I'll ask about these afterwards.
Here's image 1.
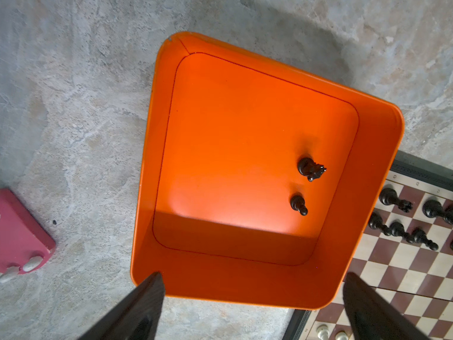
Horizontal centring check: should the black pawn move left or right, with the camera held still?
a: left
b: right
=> a
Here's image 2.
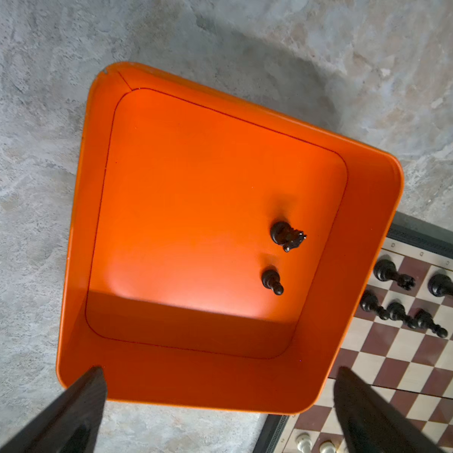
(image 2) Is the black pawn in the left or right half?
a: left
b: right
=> b
